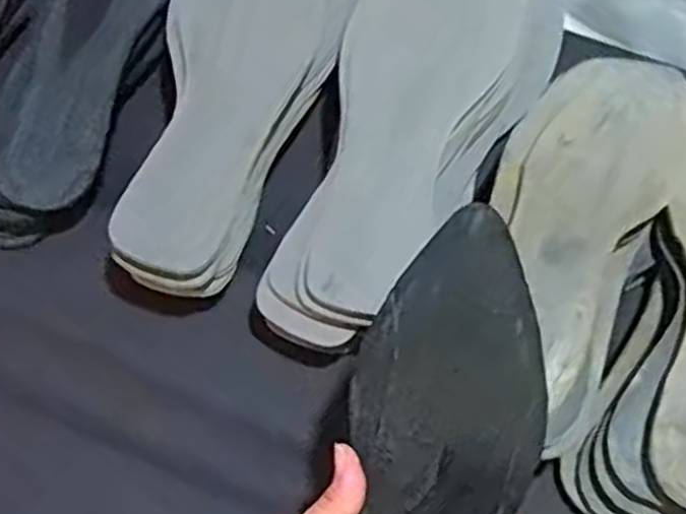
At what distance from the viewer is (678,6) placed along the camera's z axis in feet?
2.378

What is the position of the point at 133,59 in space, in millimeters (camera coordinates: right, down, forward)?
(-134, -124, 510)

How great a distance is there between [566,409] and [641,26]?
475 mm

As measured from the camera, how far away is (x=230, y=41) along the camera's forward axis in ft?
1.551

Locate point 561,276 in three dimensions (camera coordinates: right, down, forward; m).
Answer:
(0.104, 0.011, 0.402)

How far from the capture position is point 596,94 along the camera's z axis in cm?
47.5

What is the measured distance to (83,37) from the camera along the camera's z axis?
0.505 metres

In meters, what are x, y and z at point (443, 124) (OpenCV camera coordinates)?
(0.053, -0.072, 0.459)

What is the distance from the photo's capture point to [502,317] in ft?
1.099

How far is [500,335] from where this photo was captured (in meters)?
0.336

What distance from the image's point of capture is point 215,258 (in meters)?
0.426

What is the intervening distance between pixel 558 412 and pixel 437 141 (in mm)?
161

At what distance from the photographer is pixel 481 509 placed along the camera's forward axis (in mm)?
343

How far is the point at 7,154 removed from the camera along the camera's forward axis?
45.6 cm

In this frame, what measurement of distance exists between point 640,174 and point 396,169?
0.429 feet
